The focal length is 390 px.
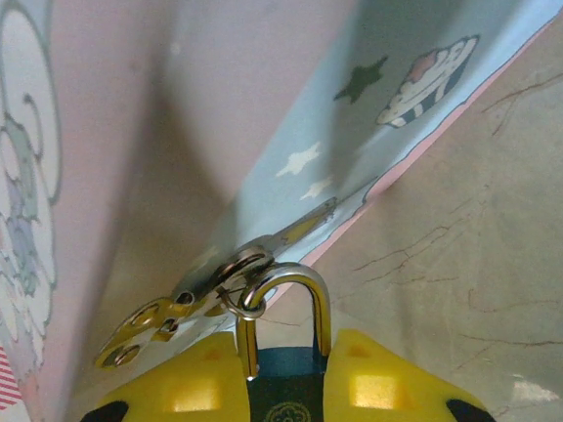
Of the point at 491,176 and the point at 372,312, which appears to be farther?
the point at 372,312

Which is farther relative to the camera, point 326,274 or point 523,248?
point 326,274

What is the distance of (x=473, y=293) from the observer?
0.09m

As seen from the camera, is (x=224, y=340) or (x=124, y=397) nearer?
(x=124, y=397)

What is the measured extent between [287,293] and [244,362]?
0.06 meters

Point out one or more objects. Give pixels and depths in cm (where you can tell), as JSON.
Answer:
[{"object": "brass hasp", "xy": [157, 326]}, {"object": "padlock", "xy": [285, 408], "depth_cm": 8.2}]

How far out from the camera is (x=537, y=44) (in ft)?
0.23

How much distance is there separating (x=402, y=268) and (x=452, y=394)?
0.04m

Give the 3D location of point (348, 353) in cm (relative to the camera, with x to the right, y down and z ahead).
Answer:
(1.4, 3.0, 8.0)

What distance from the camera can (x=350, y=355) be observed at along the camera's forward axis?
0.258ft

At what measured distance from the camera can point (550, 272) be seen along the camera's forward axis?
0.249 ft

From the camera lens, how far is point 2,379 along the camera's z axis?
55.0 cm

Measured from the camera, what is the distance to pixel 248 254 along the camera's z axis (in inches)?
2.98

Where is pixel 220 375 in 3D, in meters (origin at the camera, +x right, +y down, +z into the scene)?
(-0.011, 0.031, 0.071)

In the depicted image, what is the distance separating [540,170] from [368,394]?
0.176 feet

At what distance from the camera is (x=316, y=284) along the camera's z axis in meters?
0.08

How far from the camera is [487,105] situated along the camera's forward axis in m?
0.08
